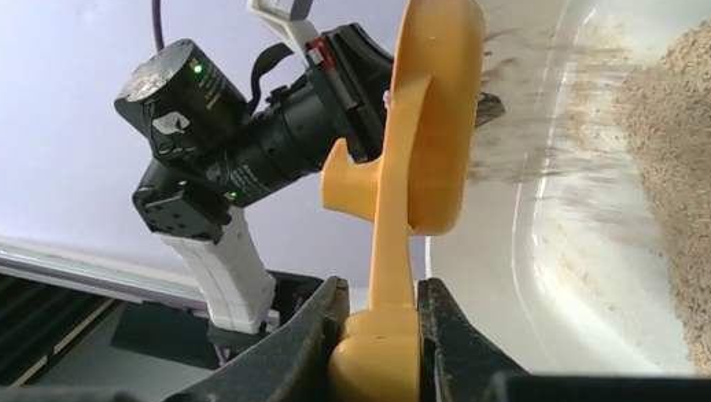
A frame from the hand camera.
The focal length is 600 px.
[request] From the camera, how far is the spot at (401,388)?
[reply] 9.8 cm
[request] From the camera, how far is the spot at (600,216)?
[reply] 36.6 cm
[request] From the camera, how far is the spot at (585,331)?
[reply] 37.6 cm
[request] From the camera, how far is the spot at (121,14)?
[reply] 83.1 cm
